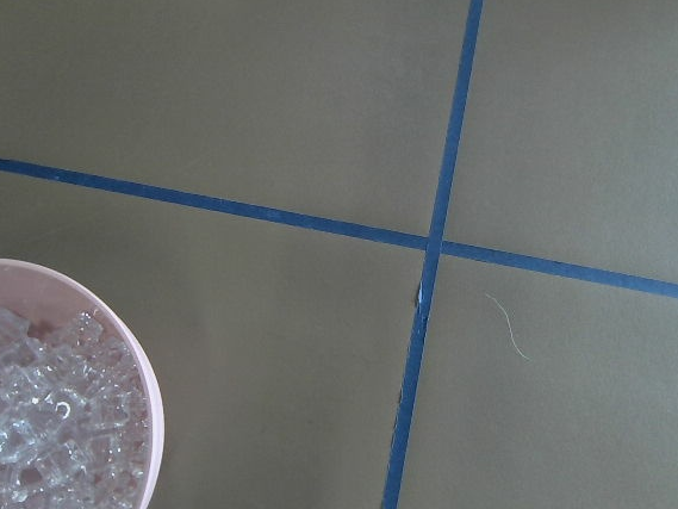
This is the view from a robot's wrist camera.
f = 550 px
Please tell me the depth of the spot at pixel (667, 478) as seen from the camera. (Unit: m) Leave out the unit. 0.364
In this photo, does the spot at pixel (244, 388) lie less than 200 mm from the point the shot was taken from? Nope
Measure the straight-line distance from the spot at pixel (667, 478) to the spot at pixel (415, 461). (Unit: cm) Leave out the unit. 16.9
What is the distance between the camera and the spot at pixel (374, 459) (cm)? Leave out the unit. 37.1
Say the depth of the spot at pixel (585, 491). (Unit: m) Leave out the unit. 0.363
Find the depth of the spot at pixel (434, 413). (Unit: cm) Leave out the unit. 37.7
